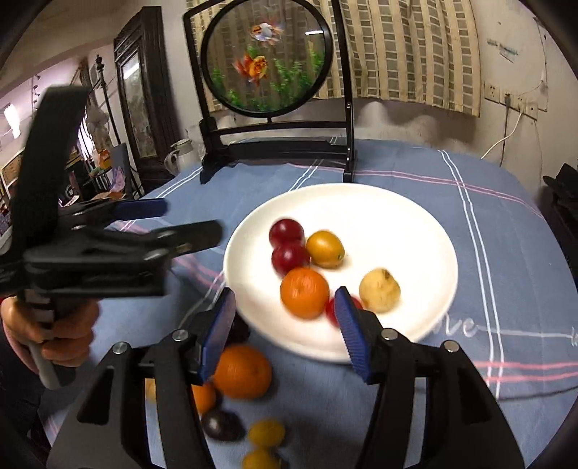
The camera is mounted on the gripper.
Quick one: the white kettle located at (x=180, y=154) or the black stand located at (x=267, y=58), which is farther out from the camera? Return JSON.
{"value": "white kettle"}
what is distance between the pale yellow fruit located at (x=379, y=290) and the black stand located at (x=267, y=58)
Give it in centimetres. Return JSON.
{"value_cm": 44.4}
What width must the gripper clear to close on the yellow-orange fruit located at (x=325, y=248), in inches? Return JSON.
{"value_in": 1.4}
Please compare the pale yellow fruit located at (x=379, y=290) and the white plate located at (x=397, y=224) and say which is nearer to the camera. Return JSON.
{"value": "pale yellow fruit"}
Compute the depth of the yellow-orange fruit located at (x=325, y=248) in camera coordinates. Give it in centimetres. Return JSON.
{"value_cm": 22.0}
